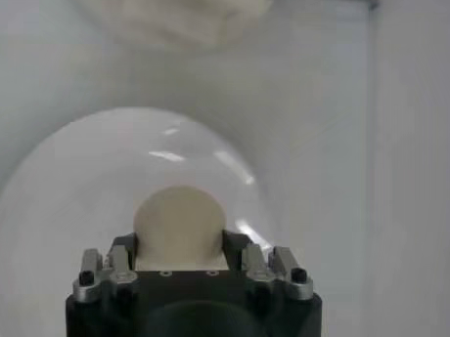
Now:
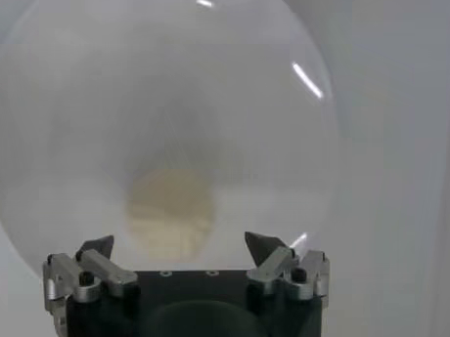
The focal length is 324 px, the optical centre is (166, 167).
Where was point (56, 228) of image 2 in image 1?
[39, 322]
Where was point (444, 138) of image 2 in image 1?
[361, 232]
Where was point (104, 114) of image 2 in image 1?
[83, 226]
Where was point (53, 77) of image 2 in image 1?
[44, 201]
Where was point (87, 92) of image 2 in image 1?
[70, 210]
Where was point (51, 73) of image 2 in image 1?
[43, 198]
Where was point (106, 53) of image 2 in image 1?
[86, 179]
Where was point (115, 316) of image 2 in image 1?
on the gripper
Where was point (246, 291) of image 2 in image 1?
on the gripper
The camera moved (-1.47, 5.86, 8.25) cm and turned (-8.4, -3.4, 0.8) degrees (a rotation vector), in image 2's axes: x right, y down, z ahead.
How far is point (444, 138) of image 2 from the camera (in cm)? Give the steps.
In image 1: (361, 232)
Lens distortion: small
Corrected for the turn = (361, 232) rotated by (8.4, 3.4, -0.8) degrees = (385, 182)
Parallax in x = 385 − 444 = -59 px
Pixels from centre = 385 − 166 = 219 px
Depth = (focal length × move right − pixels from centre × move ahead) / parallax = (324 × (-1.47) − 219 × 8.25) / (-59) = (-476.28 − 1806.75) / (-59) = -2283.03 / (-59) = 38.7 cm
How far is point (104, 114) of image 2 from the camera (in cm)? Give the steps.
In image 1: (83, 226)
Lens distortion: small
Corrected for the turn = (83, 226) rotated by (8.4, 3.4, -0.8) degrees = (105, 178)
Parallax in y = 178 − 114 = 64 px
Pixels from centre = 178 − 167 = 11 px
Depth = (focal length × move down − pixels from centre × move ahead) / parallax = (324 × 5.86 − 11 × 8.25) / 64 = (1898.64 − 90.75) / 64 = 1807.89 / 64 = 28.2 cm
